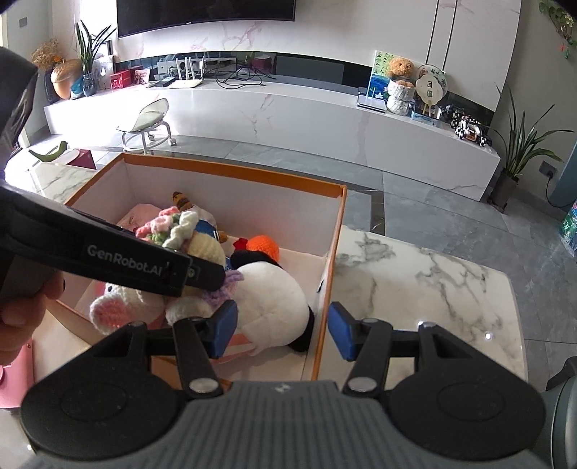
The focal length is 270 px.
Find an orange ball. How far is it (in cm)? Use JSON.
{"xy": [261, 243], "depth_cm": 30.5}
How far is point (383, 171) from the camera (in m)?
1.312
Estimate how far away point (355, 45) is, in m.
1.095
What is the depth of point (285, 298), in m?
0.227
